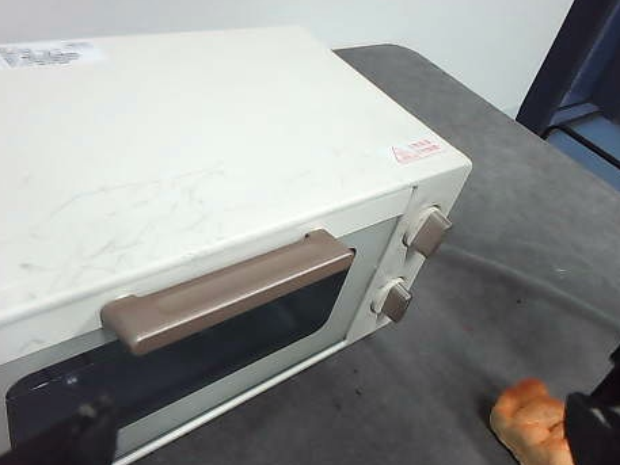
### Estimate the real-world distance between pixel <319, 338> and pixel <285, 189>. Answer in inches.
Best guess: 6.5 inches.

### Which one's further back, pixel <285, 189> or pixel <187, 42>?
Looks like pixel <187, 42>.

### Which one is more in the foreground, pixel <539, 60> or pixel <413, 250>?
I'd say pixel <413, 250>.

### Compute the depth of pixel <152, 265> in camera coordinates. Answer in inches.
That's 11.2 inches.

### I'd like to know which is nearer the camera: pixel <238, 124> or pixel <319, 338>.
It's pixel <238, 124>.

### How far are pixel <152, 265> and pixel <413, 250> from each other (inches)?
approx 9.5 inches

